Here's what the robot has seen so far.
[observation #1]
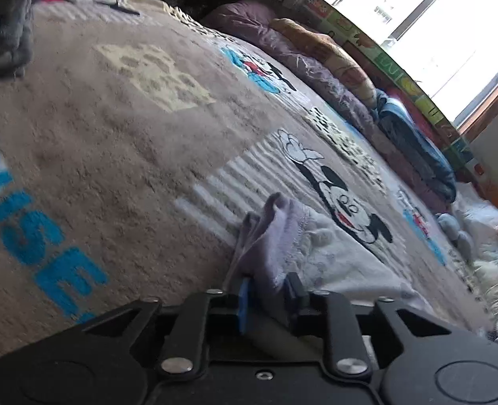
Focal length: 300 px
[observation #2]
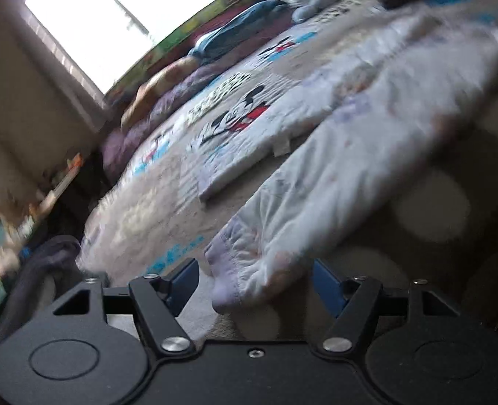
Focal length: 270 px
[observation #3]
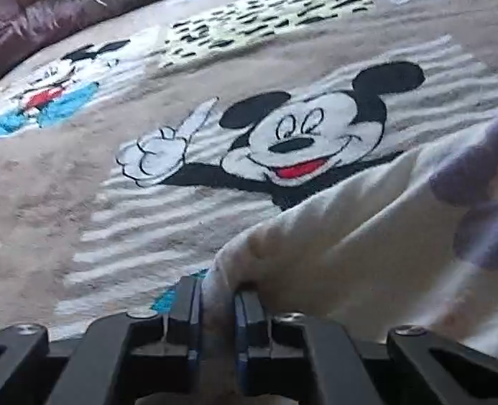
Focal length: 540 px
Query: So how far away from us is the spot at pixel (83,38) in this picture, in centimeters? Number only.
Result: 93.6
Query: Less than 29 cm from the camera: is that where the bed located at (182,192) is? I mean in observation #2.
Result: no
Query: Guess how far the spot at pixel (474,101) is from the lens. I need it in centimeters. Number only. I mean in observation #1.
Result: 133.9
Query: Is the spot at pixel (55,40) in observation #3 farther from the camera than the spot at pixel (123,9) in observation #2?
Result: no
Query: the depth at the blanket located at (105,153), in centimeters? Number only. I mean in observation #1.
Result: 17.1
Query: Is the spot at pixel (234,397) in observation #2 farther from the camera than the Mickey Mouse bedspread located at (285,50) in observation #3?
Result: no
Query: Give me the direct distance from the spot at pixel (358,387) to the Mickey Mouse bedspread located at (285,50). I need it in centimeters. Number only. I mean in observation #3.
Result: 45.7
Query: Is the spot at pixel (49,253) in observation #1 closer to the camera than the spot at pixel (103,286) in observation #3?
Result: yes
